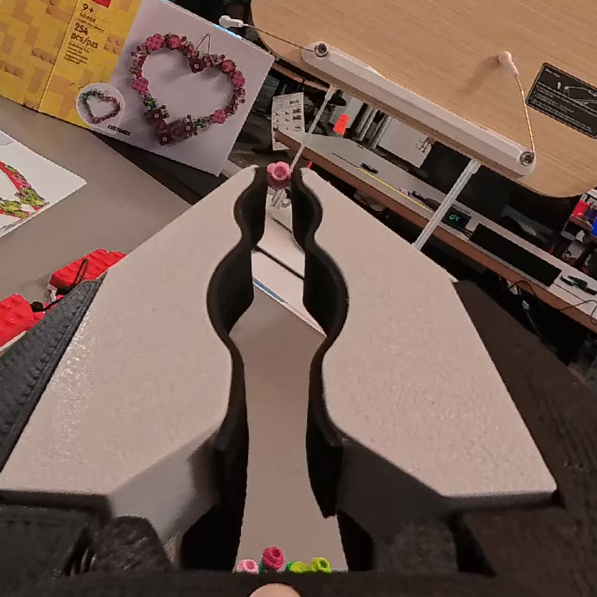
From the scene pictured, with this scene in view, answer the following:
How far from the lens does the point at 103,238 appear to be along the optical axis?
36.9 cm

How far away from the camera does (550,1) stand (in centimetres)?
46.2

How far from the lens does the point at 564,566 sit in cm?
6.3

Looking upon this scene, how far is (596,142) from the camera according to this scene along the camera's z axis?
482 millimetres

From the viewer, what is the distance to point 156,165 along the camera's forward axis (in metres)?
0.540

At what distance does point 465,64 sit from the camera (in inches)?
18.34

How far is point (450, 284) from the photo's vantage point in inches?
3.81

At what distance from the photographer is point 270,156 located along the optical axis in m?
4.606

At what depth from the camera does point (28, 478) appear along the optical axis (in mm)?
68
